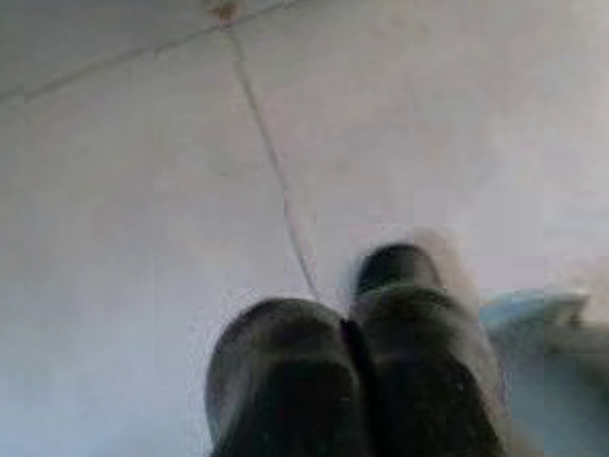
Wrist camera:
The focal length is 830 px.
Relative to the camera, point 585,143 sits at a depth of 63.3 centimetres.
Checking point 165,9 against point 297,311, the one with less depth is point 297,311.
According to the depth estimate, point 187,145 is 63.6 centimetres from the camera.
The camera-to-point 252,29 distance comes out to 63.9 centimetres.
